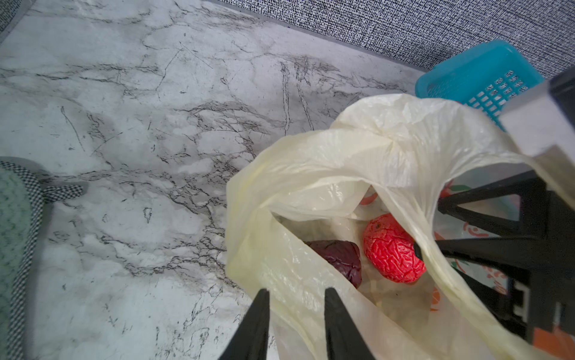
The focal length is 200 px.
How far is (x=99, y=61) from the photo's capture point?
9.86 inches

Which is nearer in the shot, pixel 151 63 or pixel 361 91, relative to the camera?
pixel 151 63

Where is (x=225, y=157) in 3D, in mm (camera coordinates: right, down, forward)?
(-86, -31, 253)

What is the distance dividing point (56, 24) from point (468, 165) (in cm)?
47.3

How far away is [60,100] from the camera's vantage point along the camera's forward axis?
0.226 meters

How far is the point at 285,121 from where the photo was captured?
0.291m

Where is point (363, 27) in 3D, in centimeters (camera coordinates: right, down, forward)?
(13.3, -28.2, 38.7)

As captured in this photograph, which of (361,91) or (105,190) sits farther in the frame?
(361,91)

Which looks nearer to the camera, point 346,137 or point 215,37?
point 346,137

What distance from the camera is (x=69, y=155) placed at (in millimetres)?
211

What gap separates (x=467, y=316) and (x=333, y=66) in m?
0.353

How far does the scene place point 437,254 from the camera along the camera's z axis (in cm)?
13.9

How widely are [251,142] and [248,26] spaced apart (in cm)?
20.2

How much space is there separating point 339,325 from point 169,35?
381mm

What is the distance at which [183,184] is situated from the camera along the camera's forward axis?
0.756ft

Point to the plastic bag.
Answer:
(327, 161)

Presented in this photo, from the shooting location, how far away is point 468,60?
28.3 centimetres

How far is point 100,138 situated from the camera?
0.734 ft
